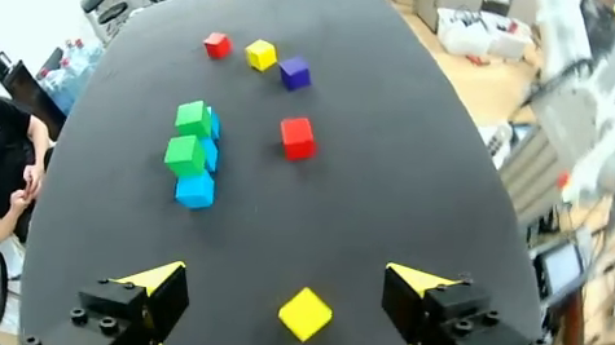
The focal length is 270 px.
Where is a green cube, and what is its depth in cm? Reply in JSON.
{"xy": [184, 159], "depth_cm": 24.4}
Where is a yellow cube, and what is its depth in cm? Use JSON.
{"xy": [304, 314], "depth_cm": 18.9}
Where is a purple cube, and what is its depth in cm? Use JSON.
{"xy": [293, 69], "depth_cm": 33.6}
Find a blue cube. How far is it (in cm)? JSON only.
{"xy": [196, 191], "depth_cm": 25.8}
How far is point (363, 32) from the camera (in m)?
0.420
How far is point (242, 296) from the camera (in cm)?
22.9
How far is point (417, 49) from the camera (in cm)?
38.4
